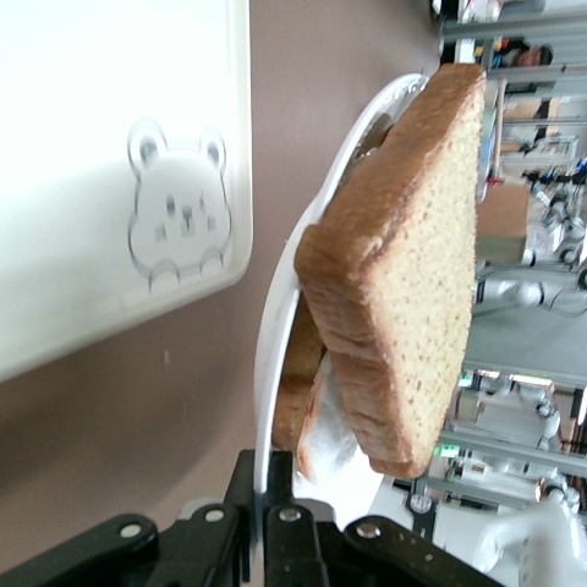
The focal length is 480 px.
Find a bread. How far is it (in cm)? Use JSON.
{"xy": [385, 263], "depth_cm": 12.0}
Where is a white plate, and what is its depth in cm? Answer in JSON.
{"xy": [396, 94], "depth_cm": 16.6}
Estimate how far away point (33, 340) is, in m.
0.217
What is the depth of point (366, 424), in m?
0.161
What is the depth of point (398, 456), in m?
0.170
